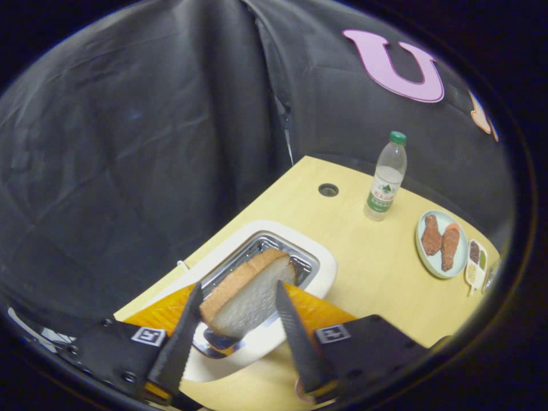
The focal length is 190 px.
- Please tell me the depth of the bread slice at column 246, row 294 as seen from the camera. Use centimeters. Answer in JSON.
- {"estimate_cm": 10.9}
- how far away is the surface at column 219, row 174 from the wooden table at column 369, row 273
Use centimeters. Answer in JSON.
- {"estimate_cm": 50.4}
- Estimate the depth separation of the surface at column 225, row 203 relative to the white toaster at column 323, row 268. Use centimeters. Answer in JSON.
- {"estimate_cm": 46.6}
- How far from the camera would you say the wooden table at column 369, row 273 is? Use centimeters. Answer in JSON.
- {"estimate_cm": 30.3}
- Report the depth value at the surface at column 384, row 207. Use centimeters. Answer in JSON.
- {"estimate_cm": 36.6}
- How far is the surface at column 298, row 344 from where the picture was taken? Use centimeters. Answer in JSON.
- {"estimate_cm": 6.8}
- Depth check: which is nearer the camera, the surface at column 290, row 295 or the surface at column 219, row 174? Answer in JSON.
- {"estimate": "surface at column 290, row 295"}
